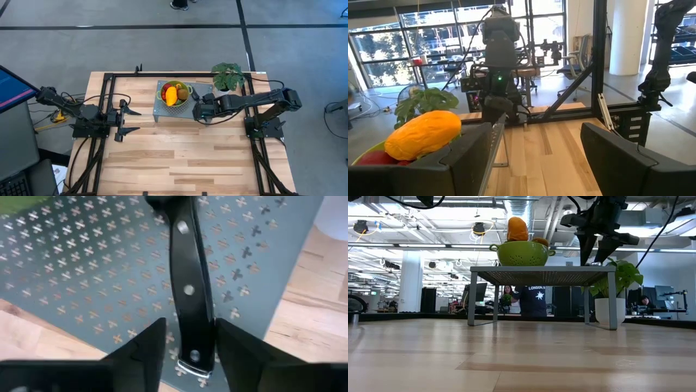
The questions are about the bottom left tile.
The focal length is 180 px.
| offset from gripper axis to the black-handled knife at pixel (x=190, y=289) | 0 centimetres to the left; 2 centimetres up |
